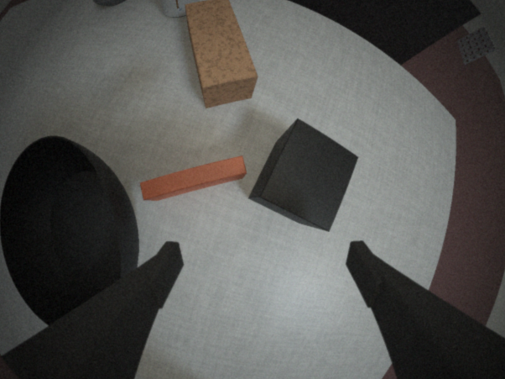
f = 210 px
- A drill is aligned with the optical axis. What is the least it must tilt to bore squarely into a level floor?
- 8 deg
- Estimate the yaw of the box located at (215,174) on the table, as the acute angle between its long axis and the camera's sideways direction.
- 14 deg
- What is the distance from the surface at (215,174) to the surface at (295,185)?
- 6.3cm
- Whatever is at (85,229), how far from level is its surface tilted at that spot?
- 0 deg
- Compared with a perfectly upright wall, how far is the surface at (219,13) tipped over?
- 90 deg
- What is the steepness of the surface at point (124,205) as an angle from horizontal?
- 83 deg
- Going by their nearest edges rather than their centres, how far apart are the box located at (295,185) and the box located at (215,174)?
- 1.3cm
